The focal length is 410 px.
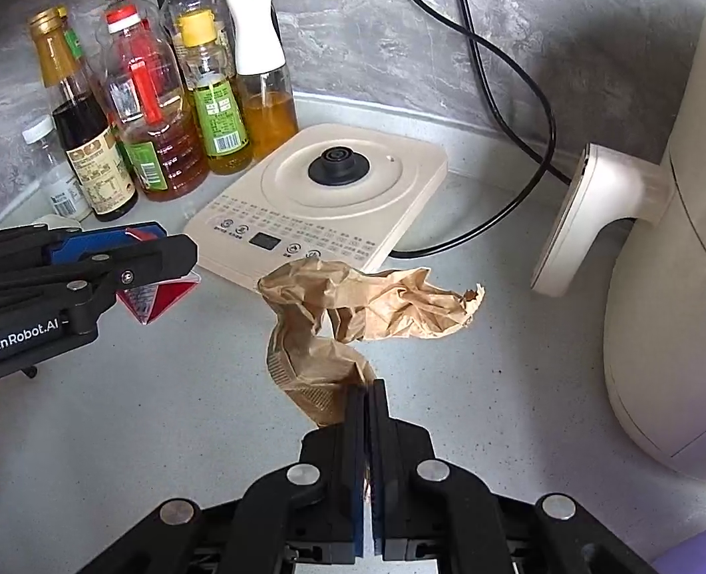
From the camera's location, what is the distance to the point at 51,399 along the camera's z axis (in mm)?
253

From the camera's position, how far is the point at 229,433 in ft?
0.773

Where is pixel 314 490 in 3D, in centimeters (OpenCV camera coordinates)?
(-0.8, 4.0, 7.3)

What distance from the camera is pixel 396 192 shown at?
333mm

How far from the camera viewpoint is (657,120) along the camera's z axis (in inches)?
9.90

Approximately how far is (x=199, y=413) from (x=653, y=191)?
0.300m

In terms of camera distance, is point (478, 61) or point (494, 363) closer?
point (494, 363)

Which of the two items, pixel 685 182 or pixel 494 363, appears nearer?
pixel 685 182

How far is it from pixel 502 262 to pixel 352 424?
250mm

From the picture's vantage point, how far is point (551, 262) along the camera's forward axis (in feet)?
0.774

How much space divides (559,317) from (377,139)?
0.248m

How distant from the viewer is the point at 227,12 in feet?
1.079

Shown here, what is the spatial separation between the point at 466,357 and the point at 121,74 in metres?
0.393

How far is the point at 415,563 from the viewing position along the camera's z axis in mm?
177

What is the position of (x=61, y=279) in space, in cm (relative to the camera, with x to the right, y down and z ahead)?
(-9.8, -0.3, 11.2)

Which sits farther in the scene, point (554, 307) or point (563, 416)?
point (554, 307)

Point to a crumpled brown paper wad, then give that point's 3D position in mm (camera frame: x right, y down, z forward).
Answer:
(360, 311), at (2, 8, 130)

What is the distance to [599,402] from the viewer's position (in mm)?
223
